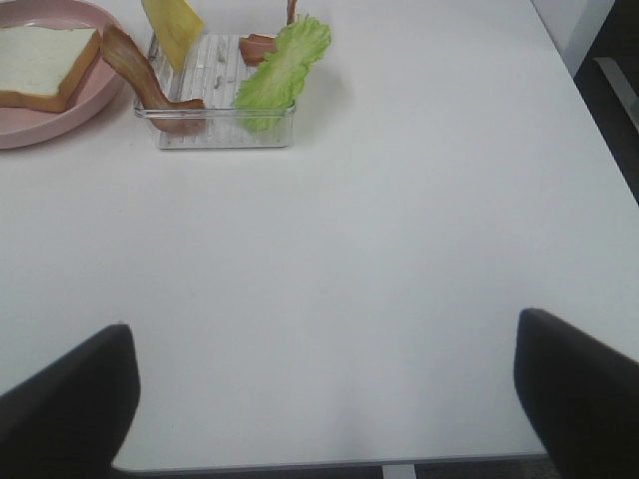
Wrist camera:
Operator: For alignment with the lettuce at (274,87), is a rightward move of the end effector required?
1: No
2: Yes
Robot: 1: No
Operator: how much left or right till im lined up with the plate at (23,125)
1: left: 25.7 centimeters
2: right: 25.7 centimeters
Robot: 1: left: 25.7 centimeters
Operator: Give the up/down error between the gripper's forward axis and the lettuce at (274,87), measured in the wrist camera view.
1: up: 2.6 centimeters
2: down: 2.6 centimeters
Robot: 1: up: 2.6 centimeters
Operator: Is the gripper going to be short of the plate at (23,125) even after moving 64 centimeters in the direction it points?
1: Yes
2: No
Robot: 2: No
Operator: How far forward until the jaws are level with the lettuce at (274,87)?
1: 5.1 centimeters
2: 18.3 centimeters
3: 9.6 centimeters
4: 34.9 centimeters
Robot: 4: 34.9 centimeters
